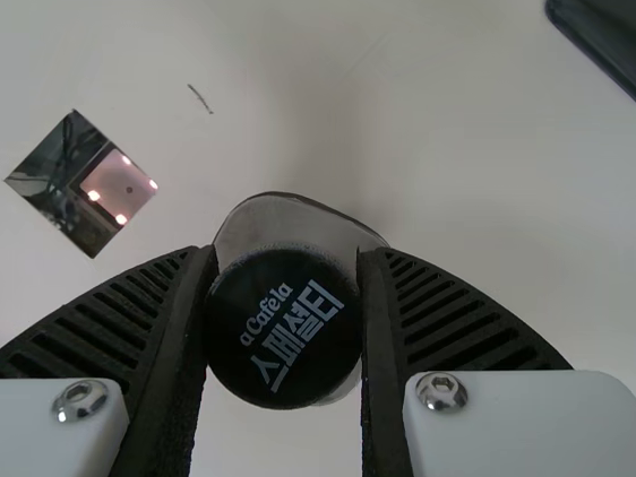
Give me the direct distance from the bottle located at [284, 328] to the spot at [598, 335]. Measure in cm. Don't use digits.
Twenty-six centimetres
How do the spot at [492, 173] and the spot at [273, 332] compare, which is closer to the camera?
The spot at [273, 332]
